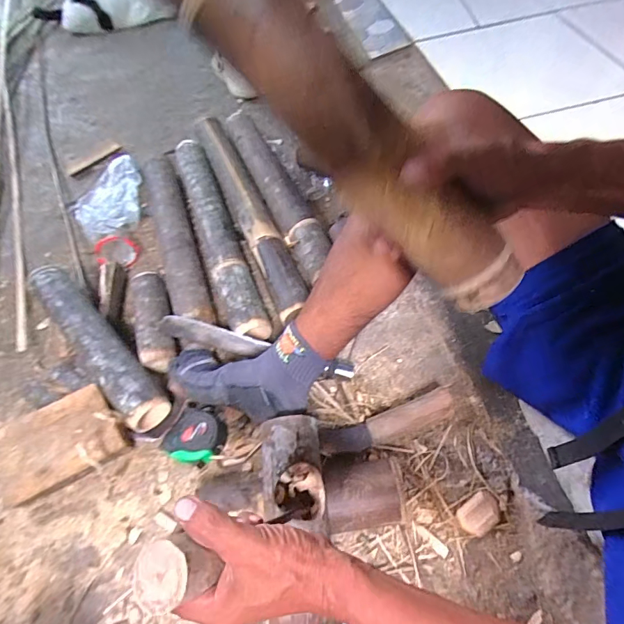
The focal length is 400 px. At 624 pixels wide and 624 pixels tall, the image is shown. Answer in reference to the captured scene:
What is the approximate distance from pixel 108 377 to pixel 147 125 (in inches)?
30.82

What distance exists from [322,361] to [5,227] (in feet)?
2.686

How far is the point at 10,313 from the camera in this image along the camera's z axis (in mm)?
785

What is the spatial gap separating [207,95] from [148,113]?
16.7 centimetres

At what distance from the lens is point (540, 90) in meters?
1.171

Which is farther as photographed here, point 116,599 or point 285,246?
point 285,246

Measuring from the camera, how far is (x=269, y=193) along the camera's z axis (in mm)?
827

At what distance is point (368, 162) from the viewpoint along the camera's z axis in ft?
0.915

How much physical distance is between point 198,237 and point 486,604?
79.2 centimetres

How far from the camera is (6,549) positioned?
55.3 cm

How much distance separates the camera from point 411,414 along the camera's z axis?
57.3 cm

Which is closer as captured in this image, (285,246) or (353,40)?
(285,246)

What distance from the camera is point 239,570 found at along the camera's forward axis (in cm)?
28.1

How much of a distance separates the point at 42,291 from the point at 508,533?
80.4cm

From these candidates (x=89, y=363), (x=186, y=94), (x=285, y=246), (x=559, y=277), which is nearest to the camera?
(x=559, y=277)

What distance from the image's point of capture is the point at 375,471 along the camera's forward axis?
1.722 ft

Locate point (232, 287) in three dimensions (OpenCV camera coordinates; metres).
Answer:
(-0.136, -0.042, 0.685)

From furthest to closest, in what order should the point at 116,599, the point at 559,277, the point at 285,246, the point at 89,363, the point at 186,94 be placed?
the point at 186,94 > the point at 285,246 > the point at 89,363 > the point at 116,599 > the point at 559,277

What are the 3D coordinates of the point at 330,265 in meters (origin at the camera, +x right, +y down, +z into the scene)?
(0.024, -0.061, 0.524)

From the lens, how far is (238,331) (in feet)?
2.137

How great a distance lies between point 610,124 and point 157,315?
1406 mm

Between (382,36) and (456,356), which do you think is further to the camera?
(382,36)

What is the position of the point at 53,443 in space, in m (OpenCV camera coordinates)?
(-0.371, 0.189, 0.574)
